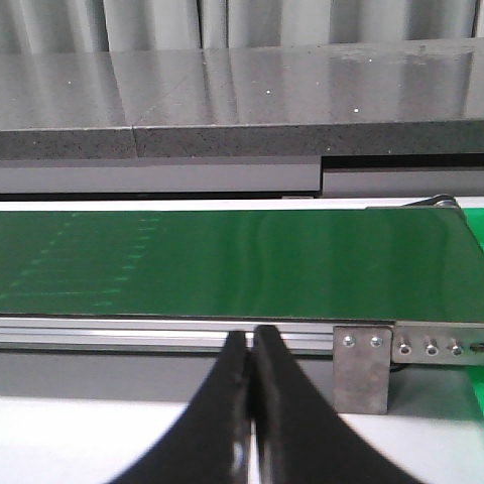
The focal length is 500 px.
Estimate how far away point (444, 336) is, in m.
0.282
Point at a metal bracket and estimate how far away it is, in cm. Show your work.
Position in the image: (362, 347)
Endpoints: (334, 369), (389, 369)
Span in pixels = 389 - 334 = 55 px
Real span: about 3.3 cm
Depth = focal length * real span / span in pixels = 500 * 3.3 / 55 = 30.0 cm
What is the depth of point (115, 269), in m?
0.356
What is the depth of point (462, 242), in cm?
36.4
